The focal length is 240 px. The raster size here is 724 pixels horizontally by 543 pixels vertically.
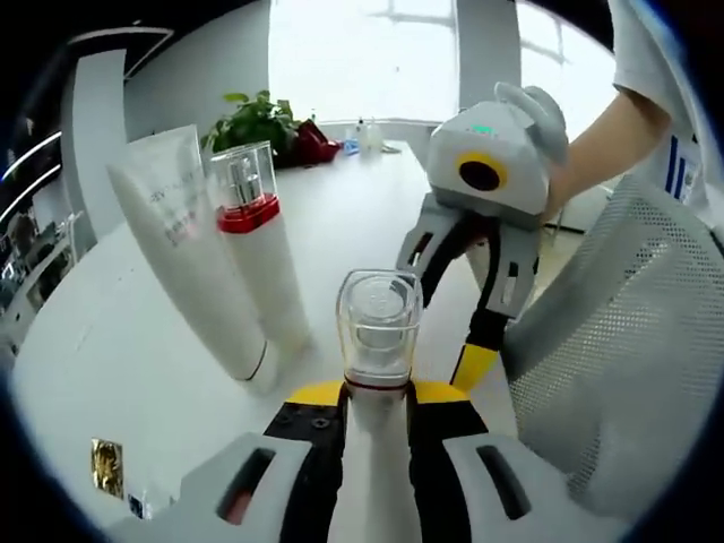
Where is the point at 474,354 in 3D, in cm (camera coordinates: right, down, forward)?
(6.3, 4.8, 12.4)

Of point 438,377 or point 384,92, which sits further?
point 384,92

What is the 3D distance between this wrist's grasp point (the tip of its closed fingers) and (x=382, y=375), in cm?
3.3

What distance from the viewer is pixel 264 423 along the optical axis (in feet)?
0.468

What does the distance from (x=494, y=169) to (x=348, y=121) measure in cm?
230.8

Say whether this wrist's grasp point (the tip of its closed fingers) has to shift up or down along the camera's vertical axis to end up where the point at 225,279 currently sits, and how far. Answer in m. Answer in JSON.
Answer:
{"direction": "up", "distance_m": 0.046}

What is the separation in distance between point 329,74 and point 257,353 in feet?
7.979

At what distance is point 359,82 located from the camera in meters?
1.705

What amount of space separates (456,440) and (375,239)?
32.2 cm

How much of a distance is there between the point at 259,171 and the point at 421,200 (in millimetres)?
423

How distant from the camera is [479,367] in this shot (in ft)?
0.400

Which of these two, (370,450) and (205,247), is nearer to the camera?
(205,247)

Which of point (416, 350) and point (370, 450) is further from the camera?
point (416, 350)

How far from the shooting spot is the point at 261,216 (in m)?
0.131

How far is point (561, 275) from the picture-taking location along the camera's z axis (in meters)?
0.160

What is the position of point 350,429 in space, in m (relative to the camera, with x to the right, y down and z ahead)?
(-0.012, 0.112, 0.144)

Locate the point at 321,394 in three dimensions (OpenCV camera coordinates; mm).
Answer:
(-20, 55, 96)

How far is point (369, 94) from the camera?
178.7 cm

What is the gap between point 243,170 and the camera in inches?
4.70

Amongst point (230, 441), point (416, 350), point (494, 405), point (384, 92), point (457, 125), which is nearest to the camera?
point (457, 125)

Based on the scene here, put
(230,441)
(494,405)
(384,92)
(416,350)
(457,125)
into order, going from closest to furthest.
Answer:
(457,125) < (230,441) < (494,405) < (416,350) < (384,92)

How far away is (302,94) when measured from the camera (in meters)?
1.773

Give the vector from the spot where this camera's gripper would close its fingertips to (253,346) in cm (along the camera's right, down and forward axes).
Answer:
(-7.4, 0.0, 2.0)

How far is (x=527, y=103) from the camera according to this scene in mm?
85

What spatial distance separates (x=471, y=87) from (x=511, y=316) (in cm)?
243.4

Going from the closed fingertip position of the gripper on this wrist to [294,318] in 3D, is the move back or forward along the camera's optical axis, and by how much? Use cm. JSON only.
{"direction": "forward", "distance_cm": 6.1}

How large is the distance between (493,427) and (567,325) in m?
0.100
